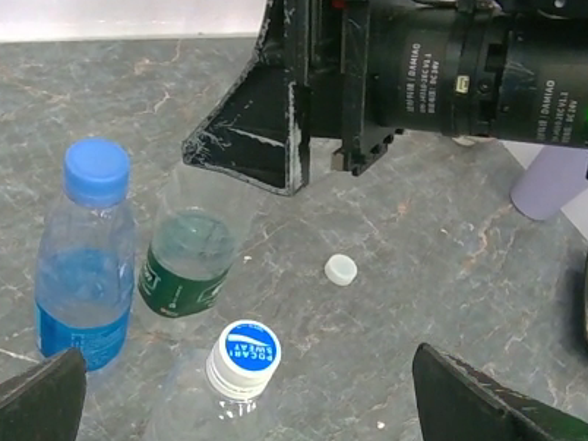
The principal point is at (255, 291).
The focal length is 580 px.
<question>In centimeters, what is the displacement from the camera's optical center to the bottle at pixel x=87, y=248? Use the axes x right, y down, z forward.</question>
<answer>(-9.2, -2.3, 31.0)</answer>
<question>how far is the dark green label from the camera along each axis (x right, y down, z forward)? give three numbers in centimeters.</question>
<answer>(-5.9, 0.5, 43.0)</answer>
